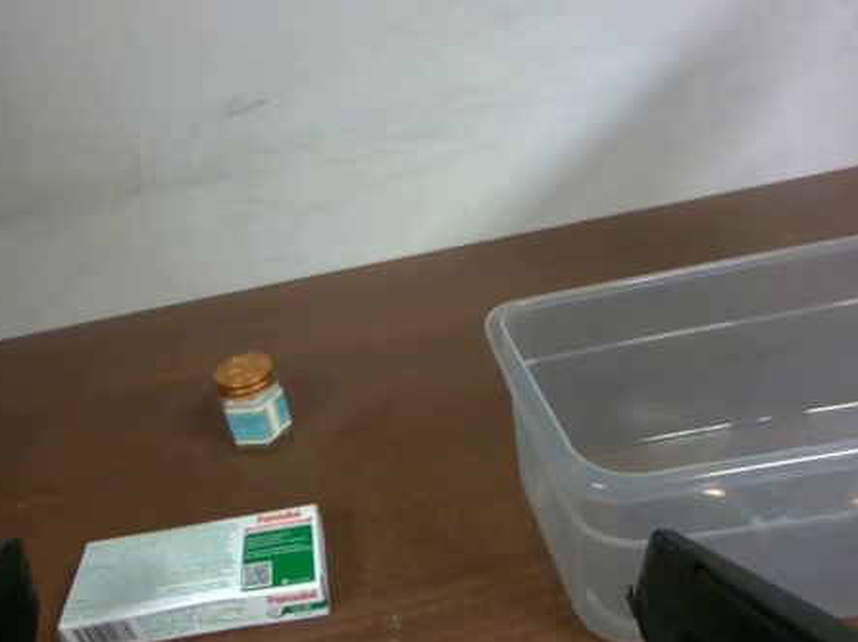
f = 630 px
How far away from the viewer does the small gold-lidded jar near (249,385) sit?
It's 15.3 inches away.

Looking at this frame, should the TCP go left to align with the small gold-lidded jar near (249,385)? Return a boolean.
true

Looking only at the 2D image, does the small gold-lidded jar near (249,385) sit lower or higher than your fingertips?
The small gold-lidded jar near (249,385) is higher in the 2D image.

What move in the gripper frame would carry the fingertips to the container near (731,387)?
It's 8.0 inches right, 3.5 inches down and 8.4 inches forward.

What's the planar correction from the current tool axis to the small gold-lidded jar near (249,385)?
Go 2.3 inches left and 4.7 inches down.

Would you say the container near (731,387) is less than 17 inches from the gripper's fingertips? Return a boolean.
true

